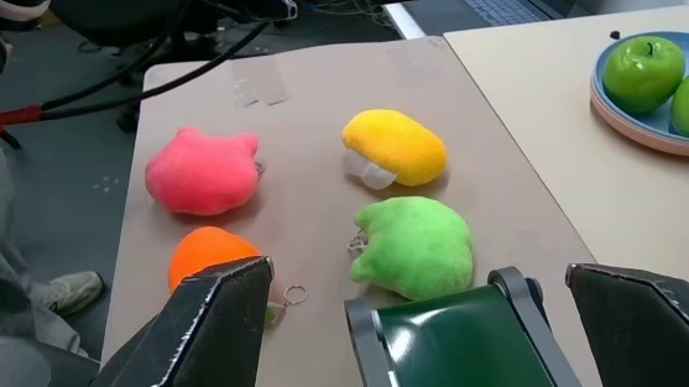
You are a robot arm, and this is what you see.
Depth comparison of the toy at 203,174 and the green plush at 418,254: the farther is the toy.
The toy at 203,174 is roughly 3.6 inches across.
